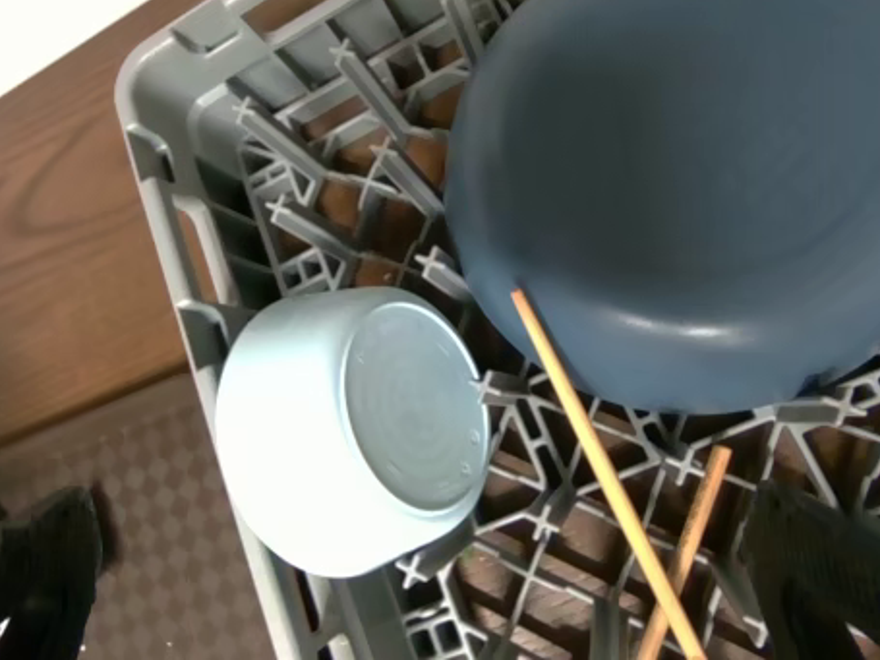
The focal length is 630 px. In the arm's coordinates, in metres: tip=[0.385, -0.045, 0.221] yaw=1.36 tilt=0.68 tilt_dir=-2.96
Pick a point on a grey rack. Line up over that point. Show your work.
Grey rack: pixel (246, 169)
Spot straight below the gripper: (563, 467)
Offset right in the picture ≈ -0.179 m
Offset up in the picture ≈ 0.168 m
Picture right, in the arm's axes = (cos(yaw), sin(yaw)) = (cos(1.36), sin(1.36)) = (0.209, 0.978)
Picture up, in the arm's axes = (-sin(yaw), cos(yaw)) = (-0.978, 0.209)
Move = offset right × picture right + offset up × picture up = -0.179 × (0.209, 0.978) + 0.168 × (-0.978, 0.209) = (-0.202, -0.140) m
Goal = tip + move = (0.385, -0.045) + (-0.202, -0.140) = (0.183, -0.185) m
Length of the move = √((-0.202)² + (-0.140)²) = 0.246 m
Already lined up (within 0.02 m)? 0.246 ≥ 0.02, so no
